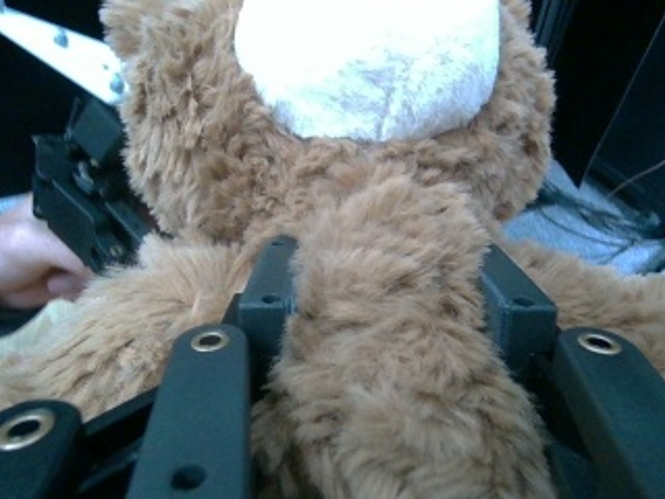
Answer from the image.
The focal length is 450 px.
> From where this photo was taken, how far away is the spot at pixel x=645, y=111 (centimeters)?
Estimated at 114.0 centimeters.
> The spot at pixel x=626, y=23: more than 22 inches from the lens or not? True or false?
True
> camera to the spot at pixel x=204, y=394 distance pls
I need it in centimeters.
Estimated at 6.2 centimeters.
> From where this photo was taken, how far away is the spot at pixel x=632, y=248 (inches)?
Its depth is about 51.4 inches.
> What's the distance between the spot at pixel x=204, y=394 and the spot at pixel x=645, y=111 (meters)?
1.400 meters or so.
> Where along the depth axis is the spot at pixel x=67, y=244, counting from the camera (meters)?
0.223 meters, roughly.
